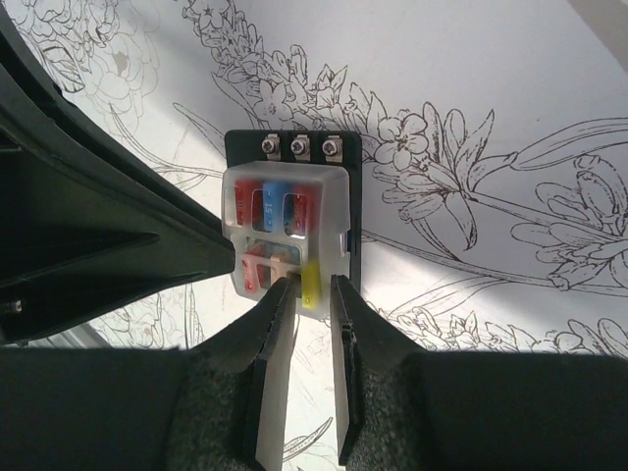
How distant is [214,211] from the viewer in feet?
0.693

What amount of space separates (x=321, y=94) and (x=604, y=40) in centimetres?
9.5

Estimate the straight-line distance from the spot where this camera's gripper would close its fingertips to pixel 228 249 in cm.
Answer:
3.3

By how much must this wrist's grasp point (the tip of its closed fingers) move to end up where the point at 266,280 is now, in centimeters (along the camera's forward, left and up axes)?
(0.9, 1.5, 0.1)

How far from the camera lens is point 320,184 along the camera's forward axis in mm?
137

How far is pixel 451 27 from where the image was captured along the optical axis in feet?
0.422

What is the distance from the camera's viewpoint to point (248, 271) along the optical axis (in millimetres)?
162

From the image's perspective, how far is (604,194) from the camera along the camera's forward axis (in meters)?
0.121

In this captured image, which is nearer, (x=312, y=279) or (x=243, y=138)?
(x=312, y=279)

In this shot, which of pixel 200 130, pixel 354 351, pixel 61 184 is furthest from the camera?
pixel 200 130

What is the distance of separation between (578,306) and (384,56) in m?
0.114

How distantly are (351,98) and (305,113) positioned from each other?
0.023 meters

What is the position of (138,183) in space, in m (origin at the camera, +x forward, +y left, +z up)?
(0.127, 0.059, 0.018)

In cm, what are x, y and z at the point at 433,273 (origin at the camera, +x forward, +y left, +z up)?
(15.8, -4.8, -1.5)

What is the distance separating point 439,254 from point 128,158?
0.123 m

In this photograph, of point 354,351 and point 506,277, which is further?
point 506,277

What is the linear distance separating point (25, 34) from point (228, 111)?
0.178m

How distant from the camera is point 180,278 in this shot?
0.491 feet

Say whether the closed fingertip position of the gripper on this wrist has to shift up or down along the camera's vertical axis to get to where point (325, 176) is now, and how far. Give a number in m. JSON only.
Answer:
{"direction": "up", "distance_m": 0.040}

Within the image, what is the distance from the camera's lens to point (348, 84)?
152mm

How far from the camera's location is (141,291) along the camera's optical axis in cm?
14.1

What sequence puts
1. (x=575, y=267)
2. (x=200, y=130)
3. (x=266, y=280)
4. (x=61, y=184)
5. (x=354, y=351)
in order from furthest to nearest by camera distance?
(x=200, y=130), (x=266, y=280), (x=575, y=267), (x=61, y=184), (x=354, y=351)

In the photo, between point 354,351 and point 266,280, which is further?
point 266,280

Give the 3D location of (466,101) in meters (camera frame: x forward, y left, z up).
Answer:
(0.133, -0.052, 0.047)

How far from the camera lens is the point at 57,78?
0.248 metres

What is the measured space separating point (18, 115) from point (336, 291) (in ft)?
0.323

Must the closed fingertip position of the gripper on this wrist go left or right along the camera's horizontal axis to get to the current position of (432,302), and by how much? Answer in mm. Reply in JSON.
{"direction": "right", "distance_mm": 54}
